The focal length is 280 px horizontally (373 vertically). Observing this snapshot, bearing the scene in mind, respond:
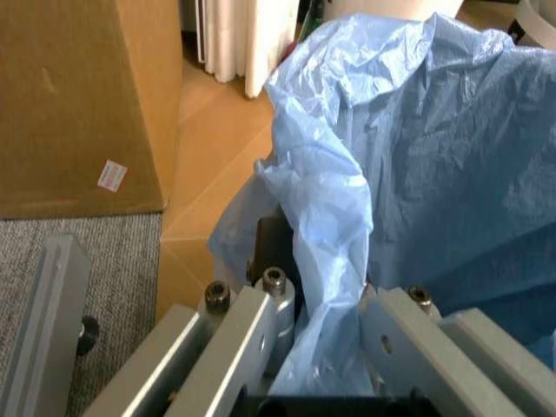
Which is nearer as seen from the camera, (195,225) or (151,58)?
(151,58)

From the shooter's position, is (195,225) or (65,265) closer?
(65,265)

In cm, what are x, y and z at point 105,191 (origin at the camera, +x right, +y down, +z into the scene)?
(-25.9, -2.1, 42.3)

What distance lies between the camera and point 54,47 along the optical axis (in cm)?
28.6

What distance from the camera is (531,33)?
0.934m

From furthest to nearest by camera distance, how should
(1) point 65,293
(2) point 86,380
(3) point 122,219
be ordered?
(3) point 122,219
(2) point 86,380
(1) point 65,293

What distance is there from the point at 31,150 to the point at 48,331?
185 millimetres

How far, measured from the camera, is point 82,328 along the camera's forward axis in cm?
36.2

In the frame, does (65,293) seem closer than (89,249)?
Yes

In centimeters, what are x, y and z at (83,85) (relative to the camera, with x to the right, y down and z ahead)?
(-21.9, -10.6, 31.6)

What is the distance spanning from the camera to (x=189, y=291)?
42.9cm

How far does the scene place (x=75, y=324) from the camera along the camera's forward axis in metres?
0.333

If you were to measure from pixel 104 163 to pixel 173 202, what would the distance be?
5.02 inches

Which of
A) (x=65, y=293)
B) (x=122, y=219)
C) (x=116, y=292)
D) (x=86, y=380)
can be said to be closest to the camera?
(x=65, y=293)

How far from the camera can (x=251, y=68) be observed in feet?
1.997

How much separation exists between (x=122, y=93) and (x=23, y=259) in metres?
0.260

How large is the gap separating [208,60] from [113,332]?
473 mm

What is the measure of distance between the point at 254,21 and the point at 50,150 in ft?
1.283

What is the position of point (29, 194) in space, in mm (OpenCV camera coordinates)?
(-356, -17, 400)

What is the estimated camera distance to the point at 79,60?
0.299 meters

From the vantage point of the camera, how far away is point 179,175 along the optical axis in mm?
525

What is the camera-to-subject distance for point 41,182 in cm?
39.0

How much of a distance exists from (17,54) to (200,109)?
0.348 meters
